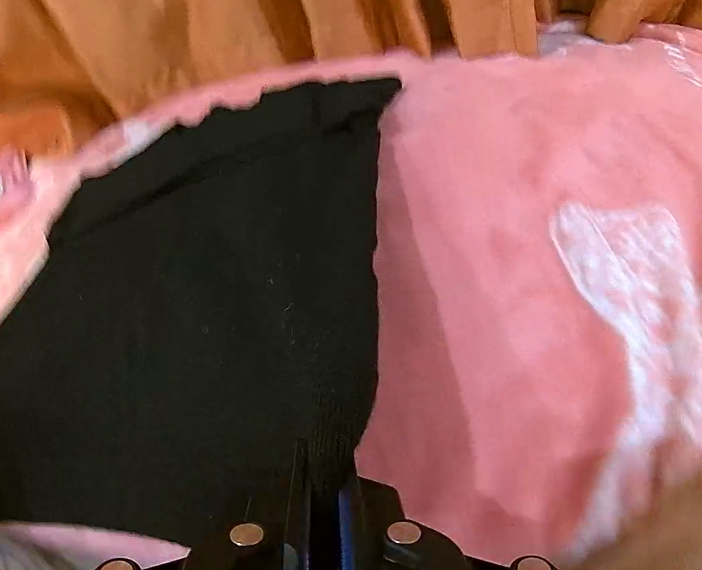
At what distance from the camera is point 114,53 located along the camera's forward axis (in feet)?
1.486

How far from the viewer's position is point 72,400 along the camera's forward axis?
0.219 meters

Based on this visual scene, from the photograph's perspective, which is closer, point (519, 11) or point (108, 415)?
point (108, 415)

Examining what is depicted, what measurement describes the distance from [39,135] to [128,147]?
0.197 meters

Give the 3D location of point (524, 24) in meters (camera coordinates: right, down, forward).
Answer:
(0.209, -0.319, 0.399)

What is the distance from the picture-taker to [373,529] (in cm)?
7.9

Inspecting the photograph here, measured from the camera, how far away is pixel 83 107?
20.40 inches

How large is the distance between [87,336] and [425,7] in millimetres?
522

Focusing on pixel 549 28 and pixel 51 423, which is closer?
pixel 51 423

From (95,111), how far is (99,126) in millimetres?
28

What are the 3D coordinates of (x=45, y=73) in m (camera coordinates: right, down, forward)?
(-0.450, -0.344, 0.446)

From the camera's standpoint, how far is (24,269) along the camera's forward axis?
0.366m

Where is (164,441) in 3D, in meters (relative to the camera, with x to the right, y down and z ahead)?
(-0.098, 0.080, 0.192)

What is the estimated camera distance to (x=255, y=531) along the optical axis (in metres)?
0.075

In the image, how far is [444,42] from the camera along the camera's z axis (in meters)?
0.473

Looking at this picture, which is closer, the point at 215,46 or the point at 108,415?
the point at 108,415

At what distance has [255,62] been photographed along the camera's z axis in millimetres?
504

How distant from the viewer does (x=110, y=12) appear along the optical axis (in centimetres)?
40.4

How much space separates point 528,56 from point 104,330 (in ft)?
1.689

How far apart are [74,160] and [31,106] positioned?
0.420 feet

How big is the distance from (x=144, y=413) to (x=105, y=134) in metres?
0.543
